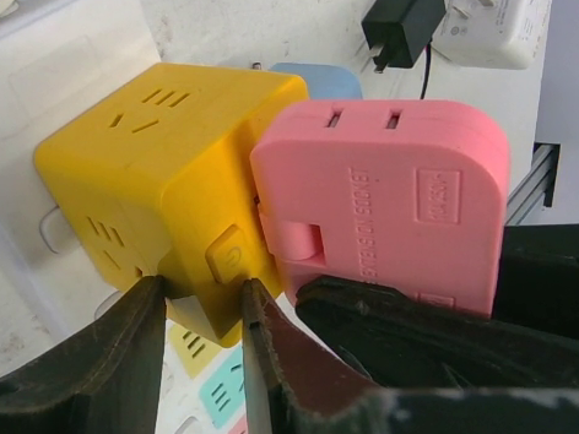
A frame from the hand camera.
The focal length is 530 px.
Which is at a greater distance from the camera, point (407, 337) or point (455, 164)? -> point (407, 337)
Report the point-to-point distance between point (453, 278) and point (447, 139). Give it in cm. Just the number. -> 3.6
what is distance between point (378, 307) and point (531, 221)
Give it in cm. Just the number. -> 69.1
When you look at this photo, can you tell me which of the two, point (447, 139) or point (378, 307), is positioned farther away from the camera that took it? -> point (378, 307)
